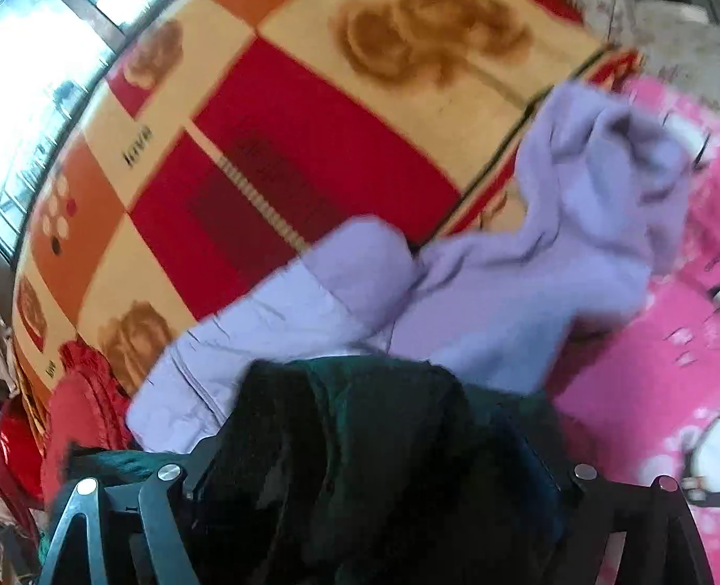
Query: I'd like the distance from the camera to pixel (270, 112).
Result: 275 mm
Query: Work out how far pixel (134, 164) is from the camera's viewpoint.
Result: 310 mm
Query: Estimate the camera's range to pixel (332, 299).
Result: 255 mm
Query: I want the depth gap: how far behind pixel (559, 177) is pixel (218, 301)?
Result: 115 mm
Query: Now find how far pixel (559, 177) is from pixel (569, 141).
Result: 32 mm
Query: How much distance separates the camera from pixel (569, 141)?
Result: 179 mm
